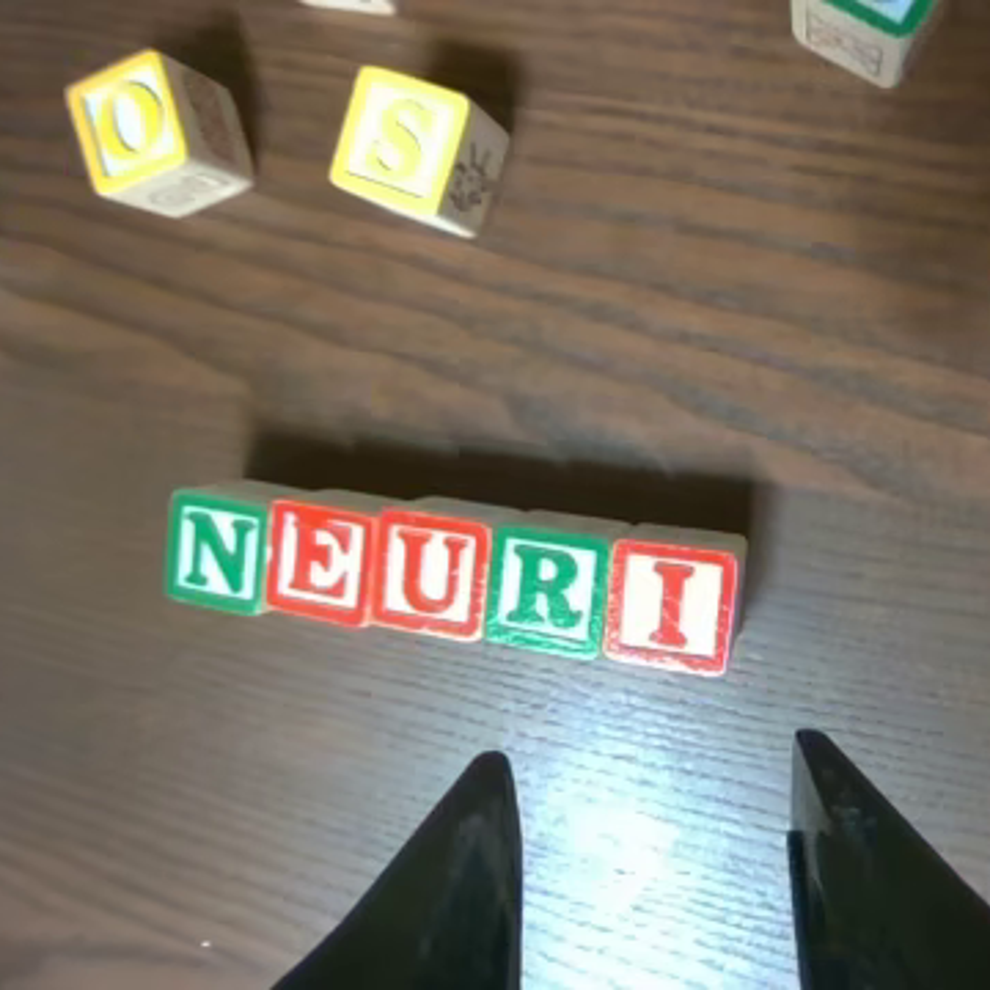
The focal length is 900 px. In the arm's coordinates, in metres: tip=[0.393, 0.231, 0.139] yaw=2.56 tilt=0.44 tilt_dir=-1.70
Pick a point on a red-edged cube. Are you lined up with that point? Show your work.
Red-edged cube: pixel (675, 565)
Spot straight below the gripper: (730, 624)
Error right in the image ~ -0.013 m
Error up in the image ~ 0.013 m
Image right, in the arm's axes = (cos(yaw), sin(yaw)) = (cos(2.56), sin(2.56)) = (-0.836, 0.549)
Image up, in the arm's axes = (-sin(yaw), cos(yaw)) = (-0.549, -0.836)
Move = error right * image right + error up * image up = -0.013 * (-0.836, 0.549) + 0.013 * (-0.549, -0.836) = (0.004, -0.018) m
New position = tip + move = (0.393, 0.231) + (0.004, -0.018) = (0.397, 0.213) m
Length of the move = sqrt(0.004**2 + (-0.018)**2) = 0.018 m
Lined up (within 0.02 m)? 0.018 < 0.02, so yes
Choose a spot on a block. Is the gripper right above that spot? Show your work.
Block: pixel (155, 114)
Spot straight below the gripper: (730, 624)
Error right in the image ~ -0.148 m
Error up in the image ~ 0.127 m
Image right, in the arm's axes = (cos(yaw), sin(yaw)) = (cos(2.56), sin(2.56)) = (-0.836, 0.549)
Image up, in the arm's axes = (-sin(yaw), cos(yaw)) = (-0.549, -0.836)
Move = error right * image right + error up * image up = -0.148 * (-0.836, 0.549) + 0.127 * (-0.549, -0.836) = (0.054, -0.187) m
New position = tip + move = (0.393, 0.231) + (0.054, -0.187) = (0.447, 0.044) m
Length of the move = sqrt(0.054**2 + (-0.187)**2) = 0.195 m
Lined up (within 0.02 m)? 0.195 >= 0.02, so no
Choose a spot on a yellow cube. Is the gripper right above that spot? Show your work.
Yellow cube: pixel (419, 163)
Spot straight below the gripper: (730, 624)
Error right in the image ~ -0.076 m
Error up in the image ~ 0.109 m
Image right, in the arm's axes = (cos(yaw), sin(yaw)) = (cos(2.56), sin(2.56)) = (-0.836, 0.549)
Image up, in the arm's axes = (-sin(yaw), cos(yaw)) = (-0.549, -0.836)
Move = error right * image right + error up * image up = -0.076 * (-0.836, 0.549) + 0.109 * (-0.549, -0.836) = (0.004, -0.133) m
New position = tip + move = (0.393, 0.231) + (0.004, -0.133) = (0.397, 0.098) m
Length of the move = sqrt(0.004**2 + (-0.133)**2) = 0.133 m
Lined up (within 0.02 m)? 0.133 >= 0.02, so no
